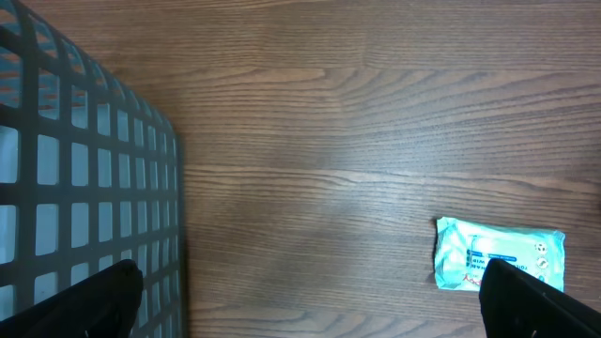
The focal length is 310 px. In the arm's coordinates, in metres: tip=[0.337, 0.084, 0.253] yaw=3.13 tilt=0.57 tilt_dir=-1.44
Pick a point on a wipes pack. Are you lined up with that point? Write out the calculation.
Wipes pack: pixel (472, 242)
Where the gripper would land: (321, 224)
Offset right in the picture: about 0.158 m
Offset up in the picture: about -0.015 m
Picture right, in the arm's axes = (cos(yaw), sin(yaw)) = (cos(3.13), sin(3.13)) = (-1.000, 0.012)
Picture up, in the arm's axes = (-sin(yaw), cos(yaw)) = (-0.012, -1.000)
Move = offset right * picture right + offset up * picture up = 0.158 * (-1.000, 0.012) + (-0.015) * (-0.012, -1.000) = (-0.158, 0.017) m
New position = tip + move = (0.337, 0.084) + (-0.158, 0.017) = (0.179, 0.101) m
Distance to move = sqrt((-0.158)^2 + 0.017^2) = 0.159 m
Lined up (within 0.02 m)? 0.159 >= 0.02, so no
